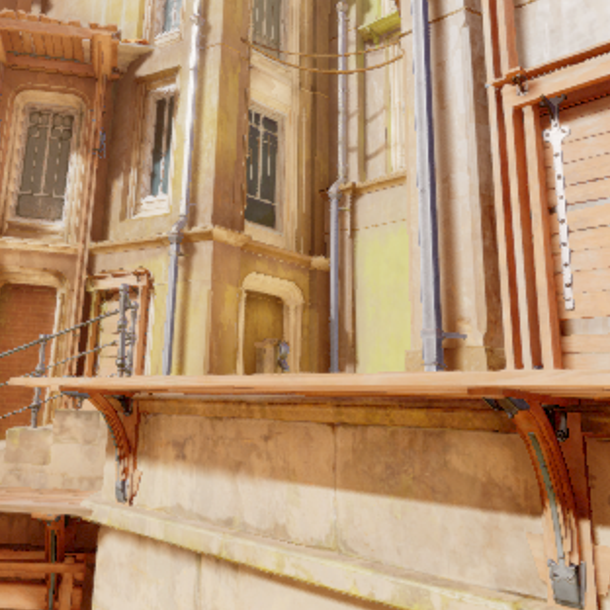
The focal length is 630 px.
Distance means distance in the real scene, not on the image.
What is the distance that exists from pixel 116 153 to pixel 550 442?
11.5m

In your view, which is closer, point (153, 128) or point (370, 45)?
point (153, 128)

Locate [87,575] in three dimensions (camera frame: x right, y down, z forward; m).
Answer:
(-2.19, 2.67, 6.14)

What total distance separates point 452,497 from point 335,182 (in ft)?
34.0

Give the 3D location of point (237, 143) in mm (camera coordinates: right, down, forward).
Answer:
(-1372, -3181, 11985)

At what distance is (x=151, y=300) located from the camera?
37.7 feet

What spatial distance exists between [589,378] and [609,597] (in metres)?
1.25

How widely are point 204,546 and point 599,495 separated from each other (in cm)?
242

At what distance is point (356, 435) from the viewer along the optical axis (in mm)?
3941

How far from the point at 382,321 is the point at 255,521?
27.5 feet

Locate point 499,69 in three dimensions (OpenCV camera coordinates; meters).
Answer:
(1.72, -2.19, 6.00)

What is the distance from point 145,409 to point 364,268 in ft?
27.0

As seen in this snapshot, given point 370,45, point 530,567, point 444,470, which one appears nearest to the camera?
point 530,567

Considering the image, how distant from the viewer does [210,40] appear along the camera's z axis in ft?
39.2

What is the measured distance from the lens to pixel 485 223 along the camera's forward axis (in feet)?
19.1

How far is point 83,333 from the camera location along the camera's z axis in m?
11.9

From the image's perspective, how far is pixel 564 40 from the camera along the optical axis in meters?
5.86

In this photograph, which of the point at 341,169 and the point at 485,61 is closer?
the point at 485,61

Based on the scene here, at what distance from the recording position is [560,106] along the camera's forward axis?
18.8ft

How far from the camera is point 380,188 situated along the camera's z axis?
42.2 feet

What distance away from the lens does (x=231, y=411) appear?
179 inches

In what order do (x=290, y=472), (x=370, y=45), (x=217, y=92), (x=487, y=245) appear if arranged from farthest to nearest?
(x=370, y=45) → (x=217, y=92) → (x=487, y=245) → (x=290, y=472)

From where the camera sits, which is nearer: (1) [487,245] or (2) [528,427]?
(2) [528,427]
